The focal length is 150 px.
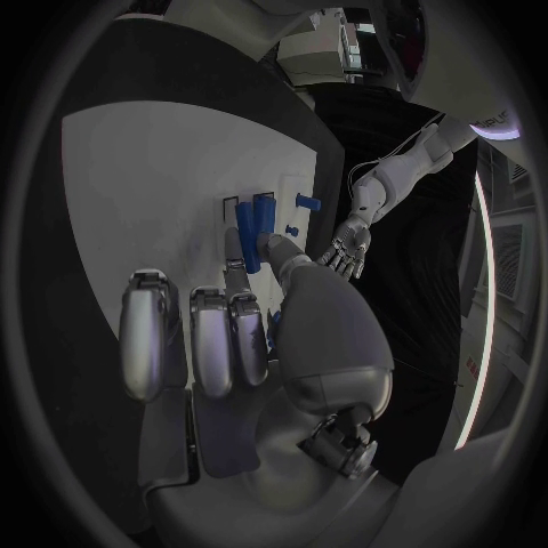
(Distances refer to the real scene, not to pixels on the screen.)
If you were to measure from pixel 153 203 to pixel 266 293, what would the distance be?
0.210m

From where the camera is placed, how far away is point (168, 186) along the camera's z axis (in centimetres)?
9.2

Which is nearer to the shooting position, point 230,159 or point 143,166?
point 143,166

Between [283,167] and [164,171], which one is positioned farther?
[283,167]

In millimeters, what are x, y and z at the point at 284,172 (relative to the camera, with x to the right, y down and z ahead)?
(23, -124, 217)

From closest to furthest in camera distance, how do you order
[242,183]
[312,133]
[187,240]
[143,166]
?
[143,166], [187,240], [242,183], [312,133]

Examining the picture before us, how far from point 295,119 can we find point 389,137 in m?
1.338

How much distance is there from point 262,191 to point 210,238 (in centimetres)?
8.5

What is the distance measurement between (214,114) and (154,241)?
0.099m

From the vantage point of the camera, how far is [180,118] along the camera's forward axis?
8.1 cm

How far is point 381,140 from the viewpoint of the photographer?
2.913ft

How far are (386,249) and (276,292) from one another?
827 millimetres

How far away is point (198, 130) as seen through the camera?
0.096 m

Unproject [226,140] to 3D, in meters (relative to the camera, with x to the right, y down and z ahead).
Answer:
(-0.041, -0.101, 0.122)

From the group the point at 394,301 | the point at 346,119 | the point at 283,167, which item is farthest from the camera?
the point at 346,119

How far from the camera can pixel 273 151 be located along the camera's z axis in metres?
0.181

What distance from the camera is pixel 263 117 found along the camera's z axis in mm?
149

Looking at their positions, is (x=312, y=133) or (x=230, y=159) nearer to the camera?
(x=230, y=159)

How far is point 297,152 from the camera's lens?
0.765 feet

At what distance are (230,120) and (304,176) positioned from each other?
7.59 inches

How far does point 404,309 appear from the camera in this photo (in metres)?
0.730

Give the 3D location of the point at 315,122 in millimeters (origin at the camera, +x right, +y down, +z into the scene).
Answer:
(99, -264, 266)

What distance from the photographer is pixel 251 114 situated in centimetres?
13.5
